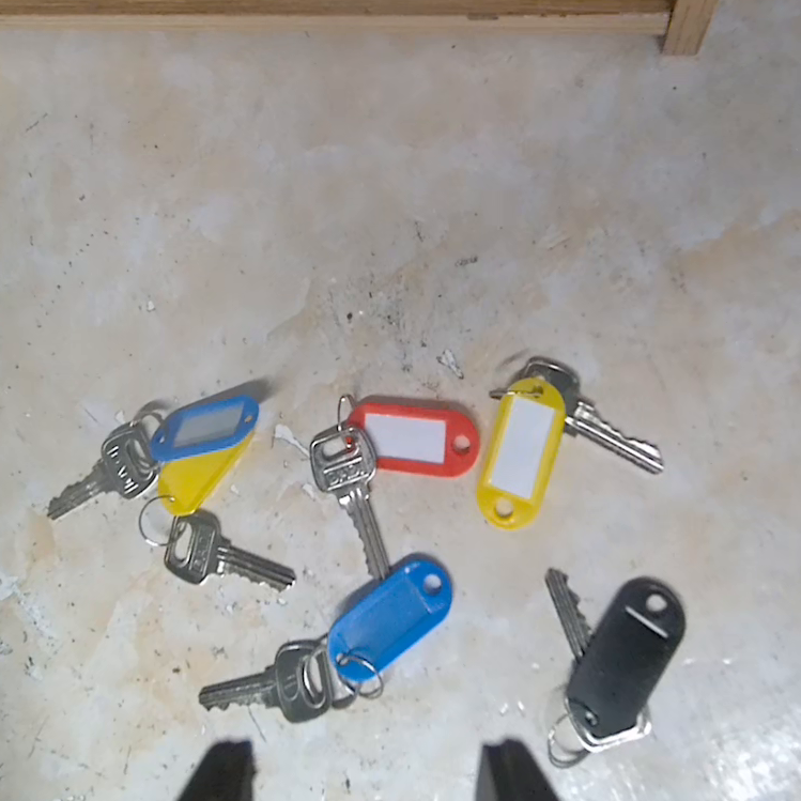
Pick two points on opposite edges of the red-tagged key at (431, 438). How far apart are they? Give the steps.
True size ≈ 3.8 cm
Edges: (369, 433), (478, 442)
Size in pixels = sqrt((478 - 369)^2 + (442 - 433)^2) = 109 px
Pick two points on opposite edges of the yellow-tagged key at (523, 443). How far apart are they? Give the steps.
True size ≈ 4.9 cm
Edges: (503, 527), (540, 378)
Size in pixels = sqrt((540 - 503)^2 + (527 - 378)^2) = 154 px
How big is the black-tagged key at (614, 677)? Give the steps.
True size ≈ 5.2 cm
Edges: (585, 732), (665, 584)
Size in pixels = sqrt((665 - 585)^2 + (732 - 584)^2) = 168 px
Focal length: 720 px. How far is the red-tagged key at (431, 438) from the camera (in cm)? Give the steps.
Depth = focal length * true size / size in pixels = 720 * 3.8 / 109 = 25.1 cm
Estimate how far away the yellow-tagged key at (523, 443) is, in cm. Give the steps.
Depth = focal length * true size / size in pixels = 720 * 4.9 / 154 = 22.9 cm
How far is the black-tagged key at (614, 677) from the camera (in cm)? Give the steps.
Depth = focal length * true size / size in pixels = 720 * 5.2 / 168 = 22.3 cm
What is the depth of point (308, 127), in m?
0.279
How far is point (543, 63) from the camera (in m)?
0.258
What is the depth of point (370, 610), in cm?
25.3
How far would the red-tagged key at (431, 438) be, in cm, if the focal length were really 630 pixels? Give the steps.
Depth = focal length * true size / size in pixels = 630 * 3.8 / 109 = 22.0 cm
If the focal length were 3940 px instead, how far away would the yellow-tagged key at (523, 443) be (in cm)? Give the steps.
Depth = focal length * true size / size in pixels = 3940 * 4.9 / 154 = 125.4 cm
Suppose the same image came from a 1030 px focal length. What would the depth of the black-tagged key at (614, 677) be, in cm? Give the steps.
Depth = focal length * true size / size in pixels = 1030 * 5.2 / 168 = 31.9 cm
